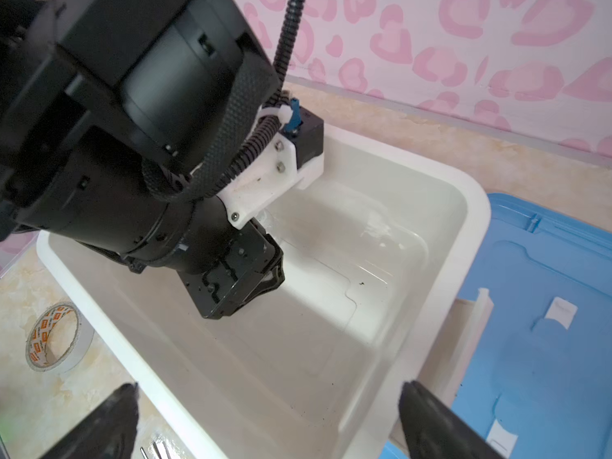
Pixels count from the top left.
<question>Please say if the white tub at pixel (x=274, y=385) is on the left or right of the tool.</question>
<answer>The answer is right.</answer>
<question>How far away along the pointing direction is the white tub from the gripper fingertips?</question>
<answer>Approximately 5.9 inches.</answer>
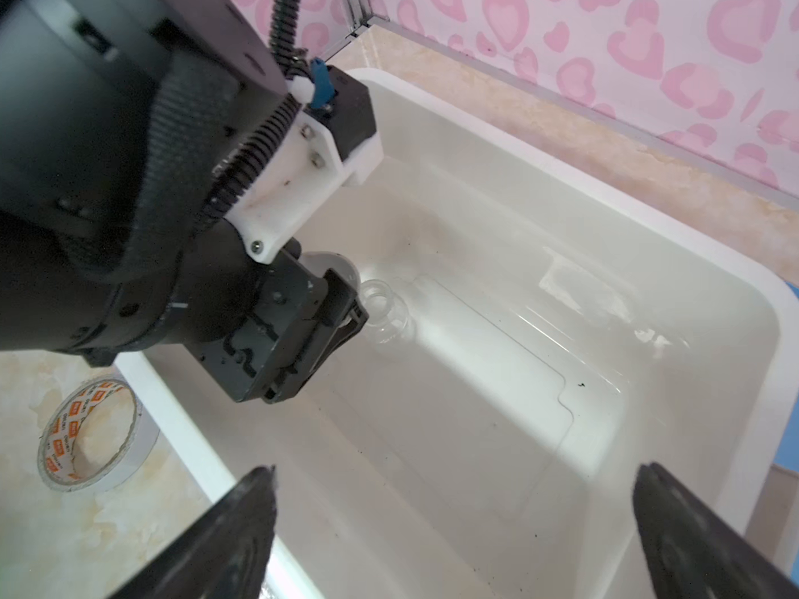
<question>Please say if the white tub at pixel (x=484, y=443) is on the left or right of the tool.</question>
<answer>The answer is right.</answer>
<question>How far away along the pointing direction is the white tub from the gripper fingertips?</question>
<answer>Approximately 6.4 inches.</answer>
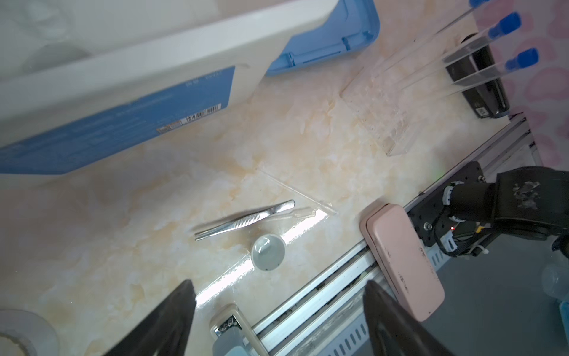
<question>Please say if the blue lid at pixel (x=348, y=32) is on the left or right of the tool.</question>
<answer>The answer is right.</answer>
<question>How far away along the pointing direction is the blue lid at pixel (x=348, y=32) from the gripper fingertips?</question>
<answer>Approximately 12.9 inches.</answer>
